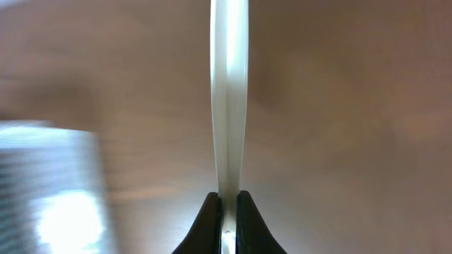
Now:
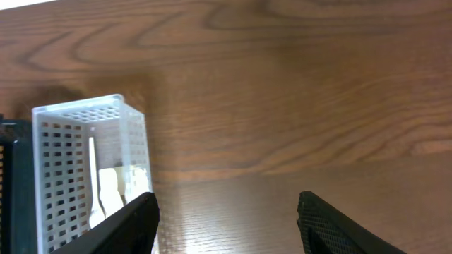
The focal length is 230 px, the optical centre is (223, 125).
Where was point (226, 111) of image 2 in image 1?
[176, 117]
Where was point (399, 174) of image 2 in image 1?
[383, 169]
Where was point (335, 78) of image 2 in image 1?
[299, 63]
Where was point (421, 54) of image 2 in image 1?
[402, 21]
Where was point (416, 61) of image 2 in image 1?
[395, 30]
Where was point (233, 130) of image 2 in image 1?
[186, 137]
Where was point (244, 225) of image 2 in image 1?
hidden
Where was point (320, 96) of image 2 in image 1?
[282, 86]
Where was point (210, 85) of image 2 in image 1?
[156, 88]
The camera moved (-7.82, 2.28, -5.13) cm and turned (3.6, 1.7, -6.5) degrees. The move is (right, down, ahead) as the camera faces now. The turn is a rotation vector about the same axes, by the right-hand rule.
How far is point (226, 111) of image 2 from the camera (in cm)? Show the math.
Same point in image 1: (176, 117)
Lens distortion: small
Without the rotation = (176, 117) rotated by (-3.6, -1.7, 6.5) degrees = (169, 126)
Parallax in x = 169 - 226 = -57 px
Pixels from centre = 169 - 223 = -54 px
Depth = (focal length × move right - pixels from centre × move ahead) / parallax = (230 × (-7.82) - (-54) × (-5.13)) / (-57) = (-1798.6 - 277.02) / (-57) = -2075.62 / (-57) = 36.4 cm
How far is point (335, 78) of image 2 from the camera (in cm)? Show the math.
Same point in image 1: (299, 63)
Lens distortion: small
Without the rotation = (299, 63) rotated by (-3.6, -1.7, 6.5) degrees = (296, 87)
Parallax in x = 296 - 335 = -39 px
Pixels from centre = 296 - 223 = 73 px
Depth = (focal length × move right - pixels from centre × move ahead) / parallax = (230 × (-7.82) - 73 × (-5.13)) / (-39) = (-1798.6 - (-374.49)) / (-39) = -1424.11 / (-39) = 36.5 cm
